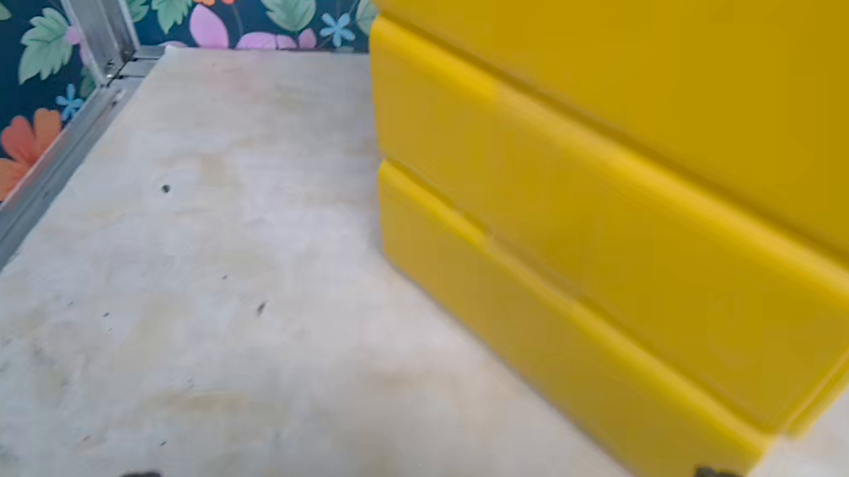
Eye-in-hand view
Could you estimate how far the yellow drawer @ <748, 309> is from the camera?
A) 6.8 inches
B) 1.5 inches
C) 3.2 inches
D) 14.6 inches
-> A
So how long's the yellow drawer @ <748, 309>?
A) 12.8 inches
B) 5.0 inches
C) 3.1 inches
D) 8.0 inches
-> D
